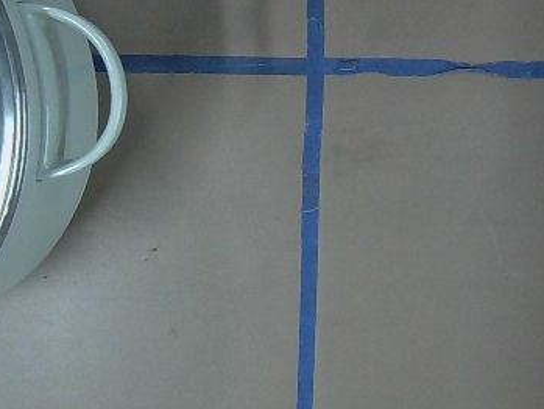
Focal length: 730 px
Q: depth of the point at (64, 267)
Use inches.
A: Roughly 17.2 in.
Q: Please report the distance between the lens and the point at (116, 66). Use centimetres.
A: Roughly 30.6 cm.
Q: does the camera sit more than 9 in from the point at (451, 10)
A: Yes.
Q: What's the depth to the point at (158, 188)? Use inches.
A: Roughly 16.8 in.
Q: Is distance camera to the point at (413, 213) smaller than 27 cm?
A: No.
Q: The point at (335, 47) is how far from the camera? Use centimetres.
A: Roughly 41.4 cm.
